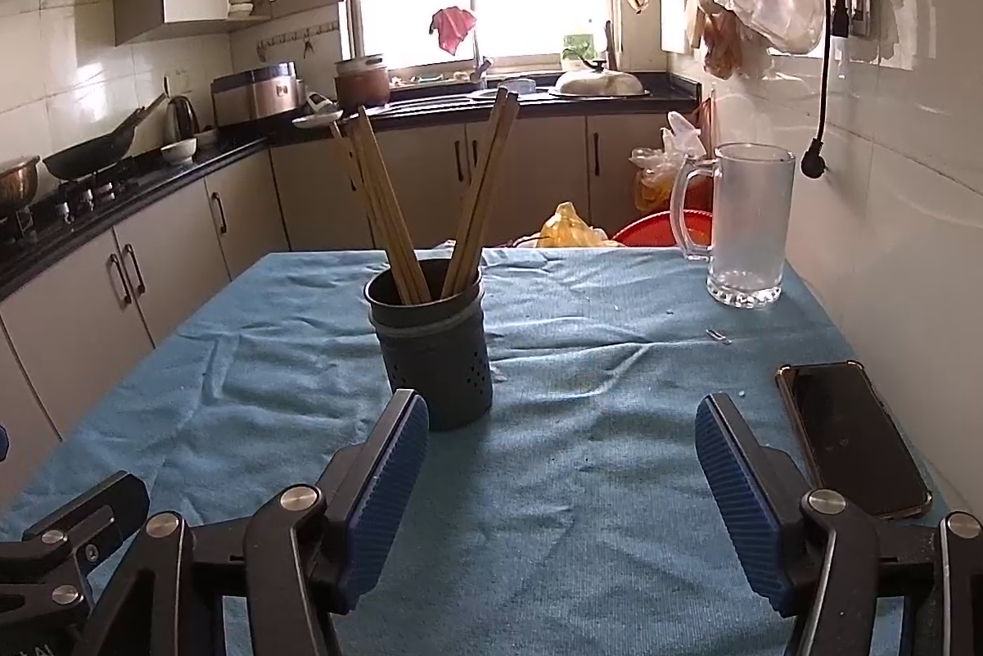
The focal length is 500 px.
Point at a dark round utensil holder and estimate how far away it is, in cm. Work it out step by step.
Location: (435, 346)
Opposite edges: (382, 353), (485, 342)
Size in pixels = √((485 - 382)² + (353 - 342)²) = 104 px
Real size ≈ 7.1 cm
Distance = focal length · real size / size in pixels = 500 · 7.1 / 104 = 34.1 cm
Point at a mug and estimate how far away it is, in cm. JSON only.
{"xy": [753, 176], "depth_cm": 43.8}
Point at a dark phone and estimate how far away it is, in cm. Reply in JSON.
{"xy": [857, 453], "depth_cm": 28.0}
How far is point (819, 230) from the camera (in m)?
0.689
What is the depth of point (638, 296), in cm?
51.4
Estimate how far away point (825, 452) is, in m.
0.288
